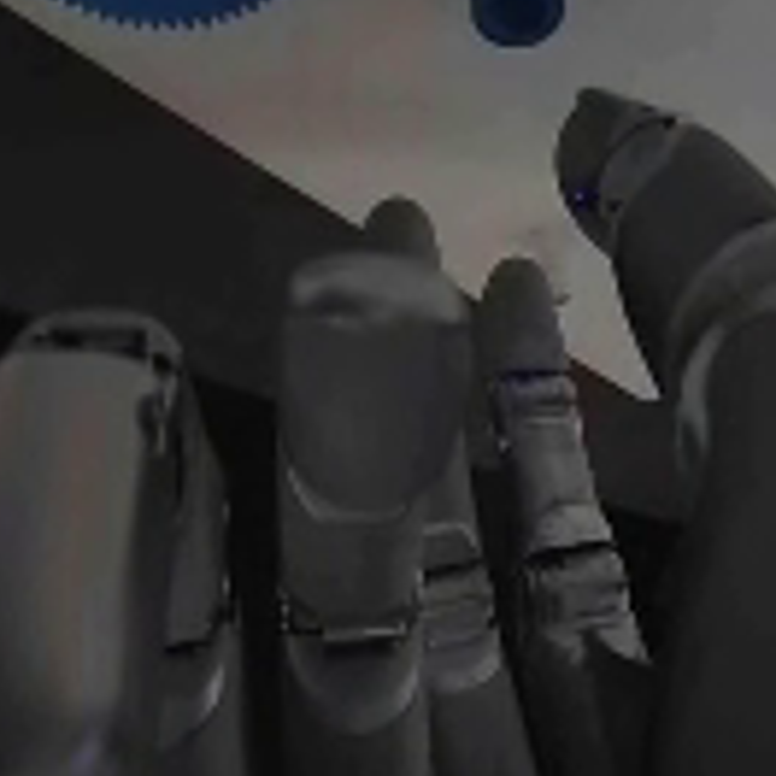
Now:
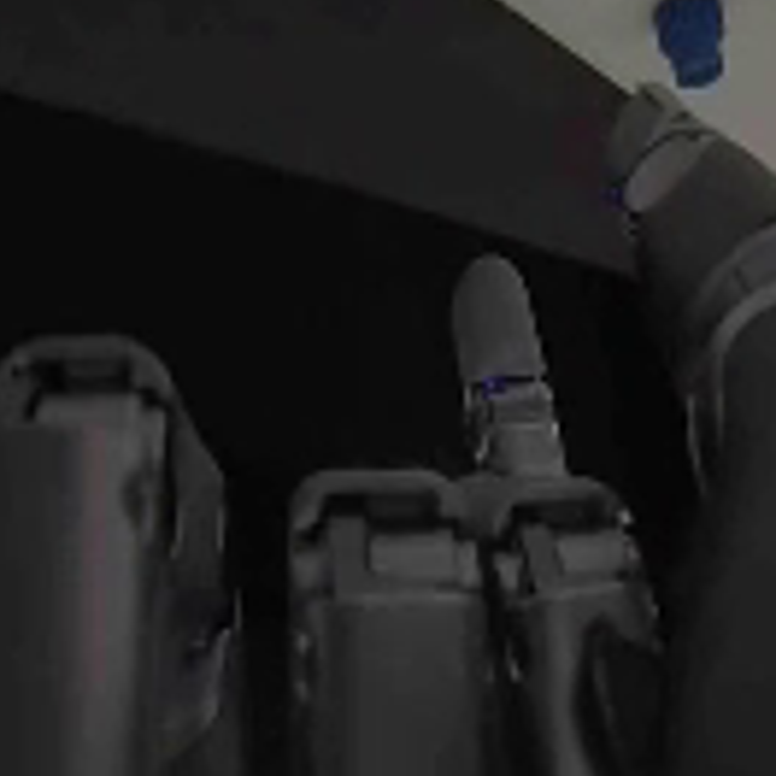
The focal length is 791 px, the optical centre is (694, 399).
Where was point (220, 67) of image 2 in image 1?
[60, 261]
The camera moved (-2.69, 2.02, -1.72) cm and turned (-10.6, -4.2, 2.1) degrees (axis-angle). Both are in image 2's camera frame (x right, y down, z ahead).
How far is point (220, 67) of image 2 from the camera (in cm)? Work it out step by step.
Match in image 1: (60, 261)
Lens distortion: too large to triangulate
Depth by eye ≈ 20.0 cm
